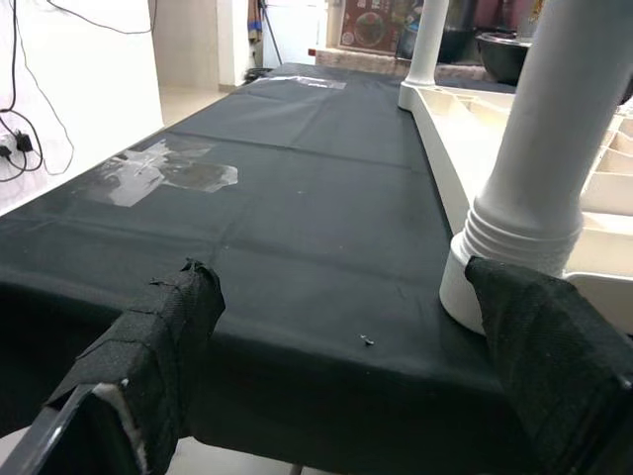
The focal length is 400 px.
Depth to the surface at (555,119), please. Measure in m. roughly 0.163 m
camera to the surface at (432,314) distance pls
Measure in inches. roughly 8.7 in
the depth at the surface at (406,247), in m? roughly 0.282 m
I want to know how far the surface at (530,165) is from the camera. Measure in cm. roughly 17.7 cm
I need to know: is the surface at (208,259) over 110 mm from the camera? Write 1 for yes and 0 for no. 1
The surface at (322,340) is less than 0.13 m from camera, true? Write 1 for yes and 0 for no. 0
